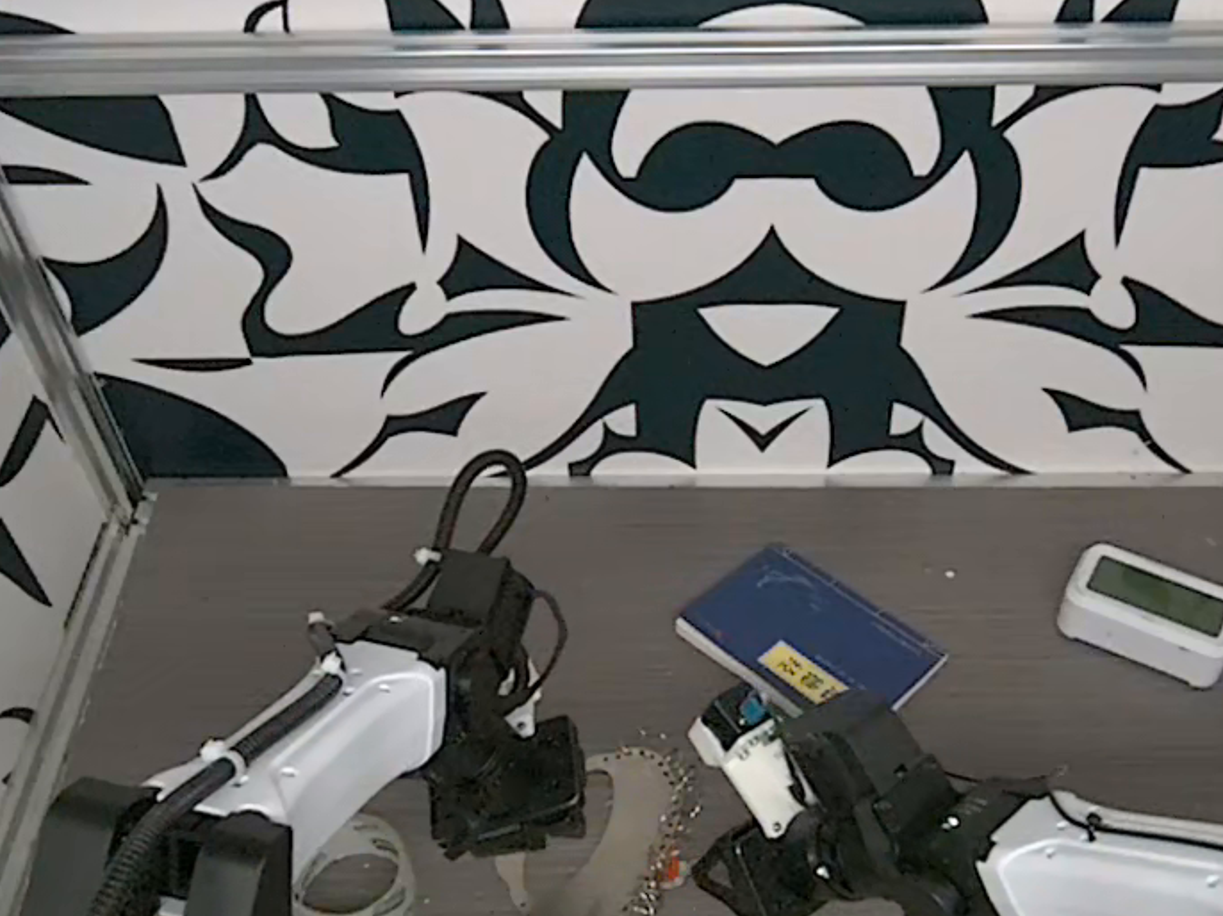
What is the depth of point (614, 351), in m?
1.164
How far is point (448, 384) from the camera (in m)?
1.185
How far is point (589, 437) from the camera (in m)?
1.234
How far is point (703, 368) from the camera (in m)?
1.175
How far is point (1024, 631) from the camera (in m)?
1.120
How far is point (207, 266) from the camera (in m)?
1.090
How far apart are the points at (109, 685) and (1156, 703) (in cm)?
85.5
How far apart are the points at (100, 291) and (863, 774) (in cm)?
77.7
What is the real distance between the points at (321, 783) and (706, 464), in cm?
73.4
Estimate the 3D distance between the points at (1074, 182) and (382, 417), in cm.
62.0
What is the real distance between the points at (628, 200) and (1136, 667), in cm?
55.1
